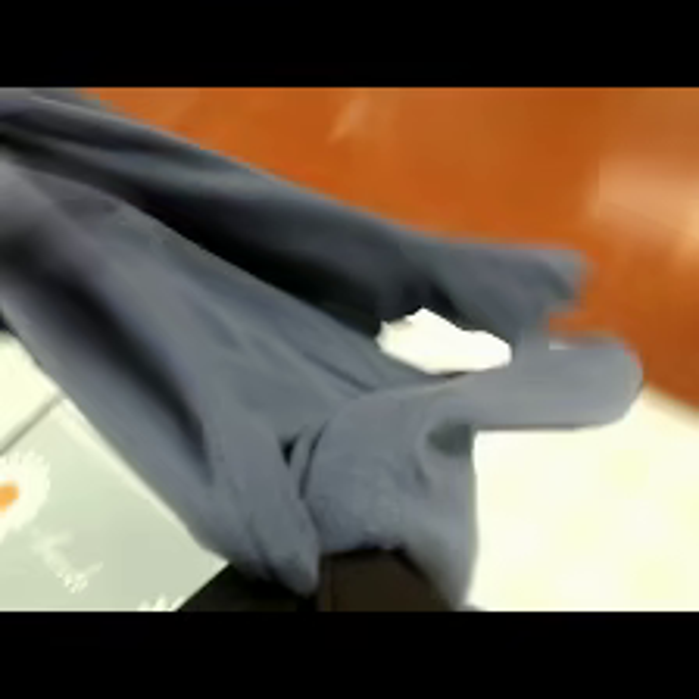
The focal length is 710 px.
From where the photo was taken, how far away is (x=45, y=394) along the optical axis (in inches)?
37.12

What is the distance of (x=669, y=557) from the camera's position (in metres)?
0.618

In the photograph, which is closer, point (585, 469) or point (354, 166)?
point (585, 469)

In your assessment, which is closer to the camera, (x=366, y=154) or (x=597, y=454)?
(x=597, y=454)

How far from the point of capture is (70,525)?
819mm

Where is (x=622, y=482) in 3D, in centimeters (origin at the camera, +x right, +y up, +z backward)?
(29.4, -8.6, -66.0)

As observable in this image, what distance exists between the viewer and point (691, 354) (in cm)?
68.8

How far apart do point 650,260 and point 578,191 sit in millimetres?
127

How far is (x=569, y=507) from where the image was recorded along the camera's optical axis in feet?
2.177

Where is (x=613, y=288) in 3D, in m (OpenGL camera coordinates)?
(0.324, 0.104, -0.749)

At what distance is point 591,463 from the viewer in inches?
26.68

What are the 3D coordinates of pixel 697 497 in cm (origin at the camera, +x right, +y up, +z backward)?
(34.8, -9.7, -63.5)

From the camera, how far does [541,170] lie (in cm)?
85.8

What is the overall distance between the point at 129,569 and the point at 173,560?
51mm

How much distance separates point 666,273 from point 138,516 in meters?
0.619

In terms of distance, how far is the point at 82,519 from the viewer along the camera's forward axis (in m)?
0.819

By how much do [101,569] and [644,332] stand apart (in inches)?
24.24

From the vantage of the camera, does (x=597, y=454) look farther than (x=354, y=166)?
No

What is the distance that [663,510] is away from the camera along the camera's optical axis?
637mm

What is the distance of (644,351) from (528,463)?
16.0 centimetres

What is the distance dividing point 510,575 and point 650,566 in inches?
4.60
